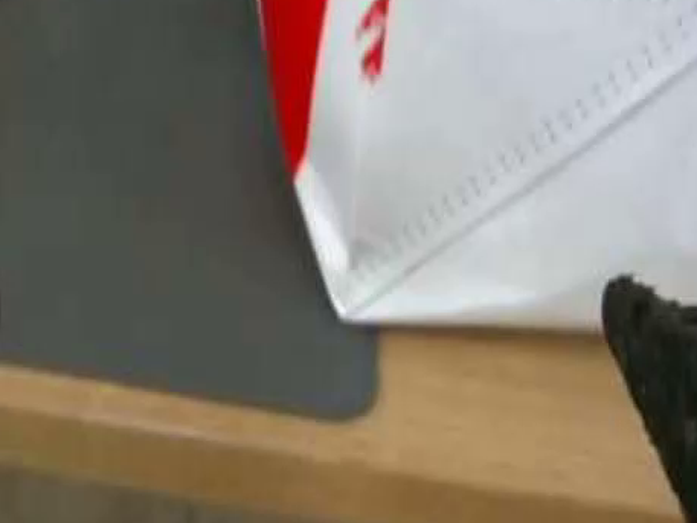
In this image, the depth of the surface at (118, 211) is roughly 305mm.
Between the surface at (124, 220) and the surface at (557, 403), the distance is 176mm.
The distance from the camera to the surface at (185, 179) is 328mm.
